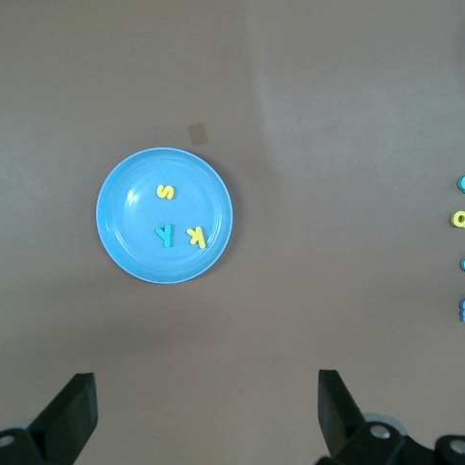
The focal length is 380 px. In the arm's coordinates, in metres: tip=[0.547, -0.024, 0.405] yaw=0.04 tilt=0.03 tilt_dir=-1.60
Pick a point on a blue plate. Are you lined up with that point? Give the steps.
Blue plate: at (144, 222)
Going straight down, the gripper lands at: (226, 247)
Gap right in the image: about -0.122 m
Gap up in the image: about 0.038 m
Image right, in the arm's axes = (cos(yaw), sin(yaw)) = (cos(0.04), sin(0.04)) = (0.999, 0.040)
Image up, in the arm's axes = (-sin(yaw), cos(yaw)) = (-0.040, 0.999)
Move = gap right * image right + gap up * image up = -0.122 * (0.999, 0.040) + 0.038 * (-0.040, 0.999) = (-0.123, 0.033) m
Target = tip + move = (0.547, -0.024) + (-0.123, 0.033) = (0.424, 0.009) m
Distance to move = sqrt((-0.123)^2 + 0.033^2) = 0.127 m
Lined up (within 0.02 m)? 0.127 >= 0.02, so no
